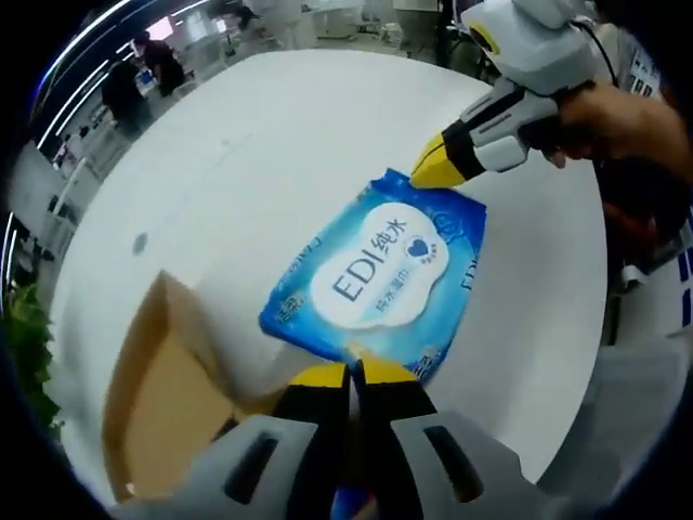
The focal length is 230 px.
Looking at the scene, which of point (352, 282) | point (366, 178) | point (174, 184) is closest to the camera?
point (352, 282)

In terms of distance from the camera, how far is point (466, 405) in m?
0.140

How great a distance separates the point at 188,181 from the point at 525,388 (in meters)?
0.487

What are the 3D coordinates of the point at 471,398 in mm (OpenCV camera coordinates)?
(95, 113, 143)

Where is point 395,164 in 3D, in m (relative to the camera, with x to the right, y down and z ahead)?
(0.046, -0.107, 0.241)

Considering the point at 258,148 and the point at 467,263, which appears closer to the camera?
the point at 467,263

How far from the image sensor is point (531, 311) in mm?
164

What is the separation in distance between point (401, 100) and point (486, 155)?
27.4 centimetres

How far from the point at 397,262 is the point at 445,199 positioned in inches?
2.88

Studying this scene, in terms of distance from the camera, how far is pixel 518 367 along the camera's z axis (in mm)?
146

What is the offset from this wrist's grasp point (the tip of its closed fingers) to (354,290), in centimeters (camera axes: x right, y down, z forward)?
(0.2, -3.1, 1.5)

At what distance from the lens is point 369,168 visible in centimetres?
24.1

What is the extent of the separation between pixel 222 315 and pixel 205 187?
0.185 metres

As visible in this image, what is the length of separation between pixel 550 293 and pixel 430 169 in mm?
177

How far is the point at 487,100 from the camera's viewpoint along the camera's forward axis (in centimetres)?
12.1

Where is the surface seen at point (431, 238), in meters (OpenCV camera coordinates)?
(0.056, -0.014, 0.161)

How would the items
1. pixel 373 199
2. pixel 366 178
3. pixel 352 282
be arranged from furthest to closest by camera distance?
pixel 366 178
pixel 373 199
pixel 352 282

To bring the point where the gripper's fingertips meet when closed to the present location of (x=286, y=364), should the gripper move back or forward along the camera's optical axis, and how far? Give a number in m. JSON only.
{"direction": "forward", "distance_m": 0.041}

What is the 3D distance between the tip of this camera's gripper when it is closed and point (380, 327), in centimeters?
2.1

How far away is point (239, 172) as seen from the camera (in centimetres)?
25.8

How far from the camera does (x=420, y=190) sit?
18.1 centimetres

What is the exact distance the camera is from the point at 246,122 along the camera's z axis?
1.027 feet

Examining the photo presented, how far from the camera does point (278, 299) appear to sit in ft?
0.434

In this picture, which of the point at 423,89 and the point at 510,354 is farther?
the point at 423,89

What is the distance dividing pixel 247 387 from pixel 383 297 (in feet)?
0.463

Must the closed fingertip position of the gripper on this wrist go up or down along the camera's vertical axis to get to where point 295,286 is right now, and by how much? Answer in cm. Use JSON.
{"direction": "up", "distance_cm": 3.3}

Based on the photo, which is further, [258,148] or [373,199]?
[258,148]
